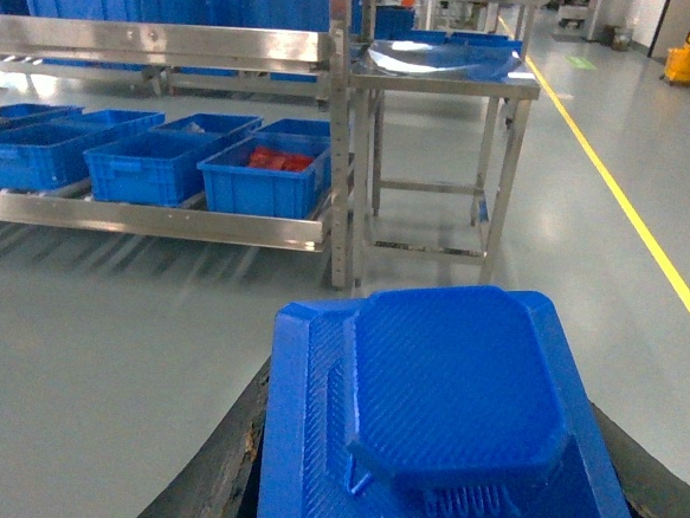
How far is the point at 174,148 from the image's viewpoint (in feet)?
6.38

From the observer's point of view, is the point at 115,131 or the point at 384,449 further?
the point at 115,131

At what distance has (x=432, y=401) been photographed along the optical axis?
64mm

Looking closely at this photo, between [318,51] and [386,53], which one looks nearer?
[318,51]

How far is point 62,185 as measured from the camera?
1.70 meters

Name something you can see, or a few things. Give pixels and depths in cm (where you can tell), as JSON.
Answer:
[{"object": "bottom shelf", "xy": [156, 218]}, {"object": "blue bin", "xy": [266, 176], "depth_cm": 145.7}]

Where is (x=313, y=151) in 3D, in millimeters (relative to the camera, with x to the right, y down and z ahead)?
(-122, -414, 1862)

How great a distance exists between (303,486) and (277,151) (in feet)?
6.21

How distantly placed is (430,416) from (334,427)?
13mm

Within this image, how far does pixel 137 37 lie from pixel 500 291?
142.4cm

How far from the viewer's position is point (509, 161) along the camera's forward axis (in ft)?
4.66

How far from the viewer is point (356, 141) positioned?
4.883ft

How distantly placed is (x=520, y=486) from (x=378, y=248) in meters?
1.65

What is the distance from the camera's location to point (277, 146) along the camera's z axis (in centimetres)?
188.5

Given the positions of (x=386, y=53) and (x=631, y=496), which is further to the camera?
(x=386, y=53)

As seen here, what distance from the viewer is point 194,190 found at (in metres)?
1.70

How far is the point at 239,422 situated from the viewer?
7.2 cm

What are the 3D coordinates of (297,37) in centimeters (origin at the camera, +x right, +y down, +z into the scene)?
(-11.6, -54.9, 119.0)
